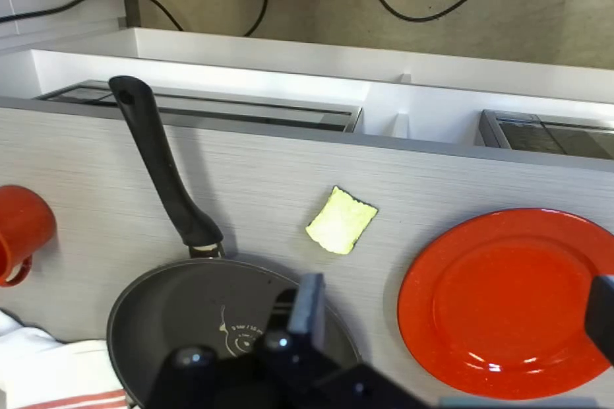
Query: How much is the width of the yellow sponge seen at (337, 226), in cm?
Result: 4.9
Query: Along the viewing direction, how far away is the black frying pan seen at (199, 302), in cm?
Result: 60.4
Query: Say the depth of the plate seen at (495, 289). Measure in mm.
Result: 544
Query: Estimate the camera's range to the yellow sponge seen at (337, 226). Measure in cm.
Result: 51.6
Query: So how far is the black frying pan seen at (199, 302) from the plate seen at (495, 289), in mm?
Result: 359
